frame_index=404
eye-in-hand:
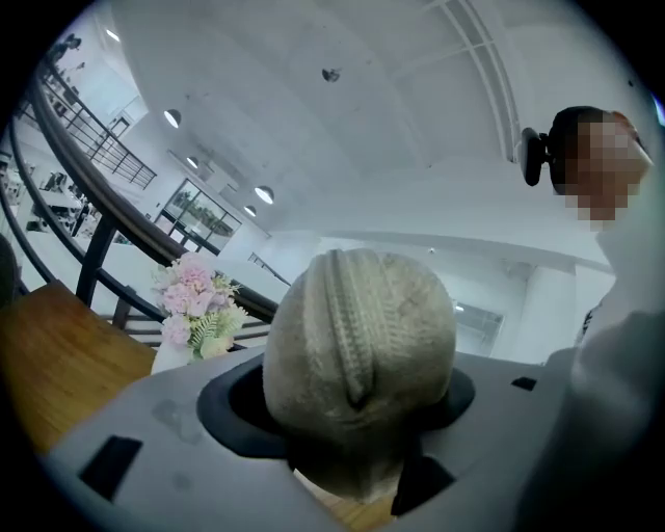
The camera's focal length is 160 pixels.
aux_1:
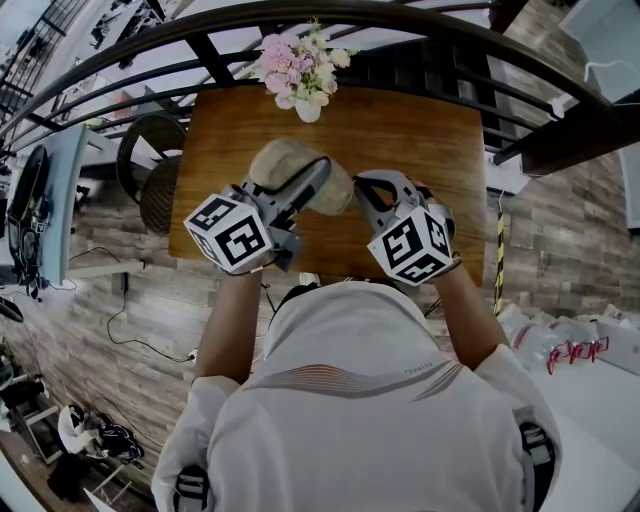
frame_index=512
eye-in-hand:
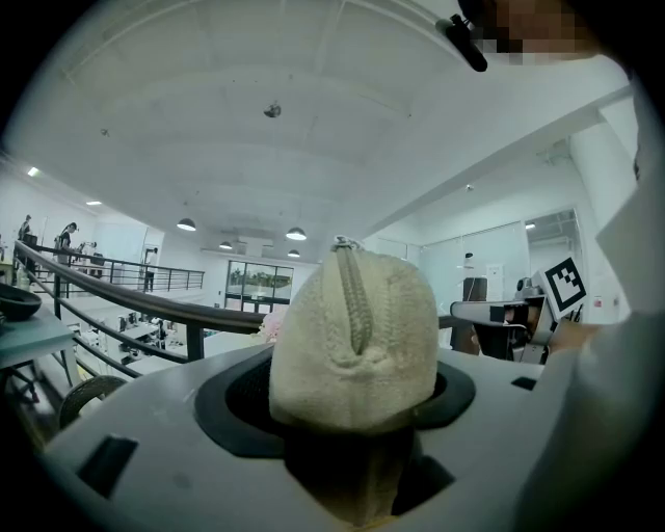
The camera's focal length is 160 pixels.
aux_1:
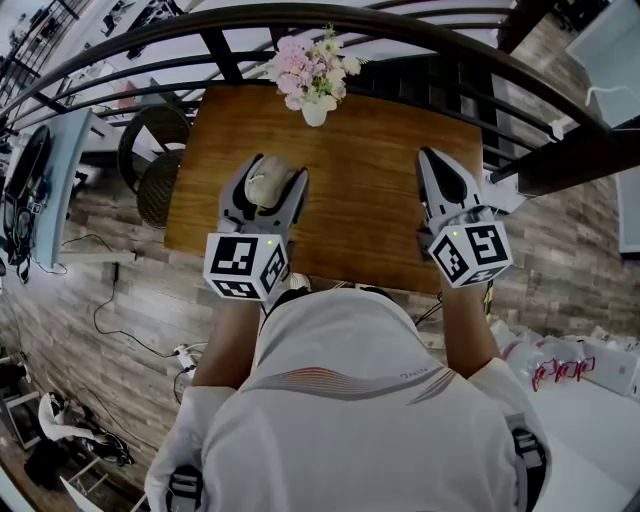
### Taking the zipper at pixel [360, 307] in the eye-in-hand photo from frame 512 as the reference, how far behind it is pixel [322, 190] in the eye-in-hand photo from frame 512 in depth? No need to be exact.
3.5 m

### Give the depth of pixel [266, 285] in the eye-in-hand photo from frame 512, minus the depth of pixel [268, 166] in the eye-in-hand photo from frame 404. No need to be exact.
2.4 m

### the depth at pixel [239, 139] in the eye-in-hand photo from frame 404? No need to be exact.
2.9 m

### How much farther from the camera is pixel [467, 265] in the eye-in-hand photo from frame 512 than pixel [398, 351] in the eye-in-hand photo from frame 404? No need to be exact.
0.8 m

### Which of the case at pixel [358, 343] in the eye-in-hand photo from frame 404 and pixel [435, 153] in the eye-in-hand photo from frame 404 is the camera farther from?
pixel [435, 153] in the eye-in-hand photo from frame 404

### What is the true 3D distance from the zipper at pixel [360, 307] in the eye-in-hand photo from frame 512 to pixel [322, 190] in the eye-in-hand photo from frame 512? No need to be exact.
3.9 m

